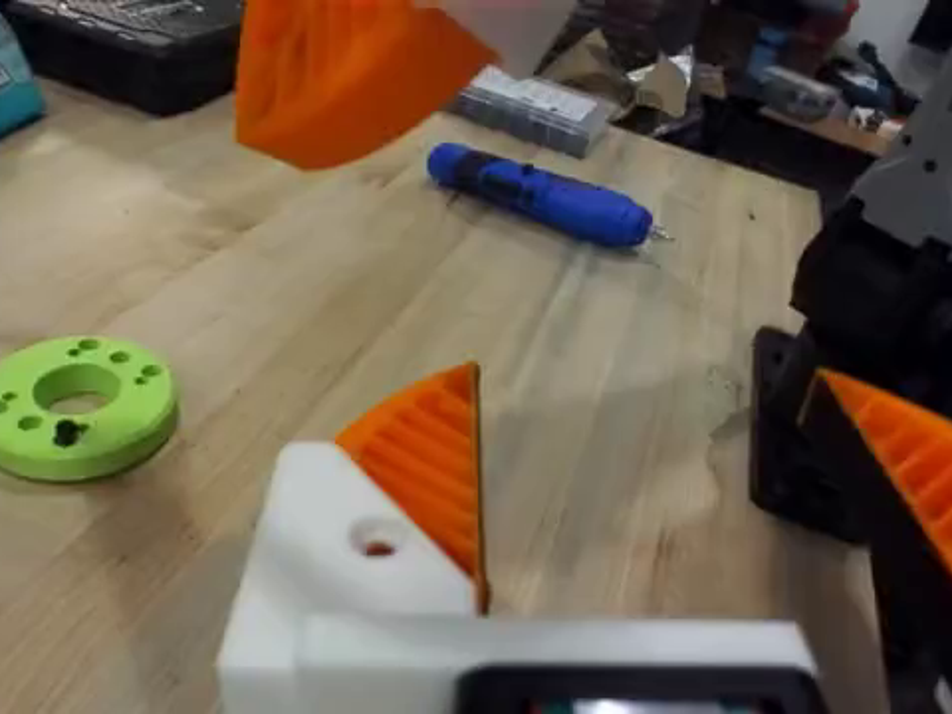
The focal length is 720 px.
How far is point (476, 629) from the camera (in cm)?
10.2
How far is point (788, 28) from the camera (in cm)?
166.2
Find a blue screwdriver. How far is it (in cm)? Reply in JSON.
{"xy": [590, 211], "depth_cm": 61.3}
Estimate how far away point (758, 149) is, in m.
1.712
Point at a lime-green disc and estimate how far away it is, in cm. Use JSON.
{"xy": [48, 445], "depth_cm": 31.9}
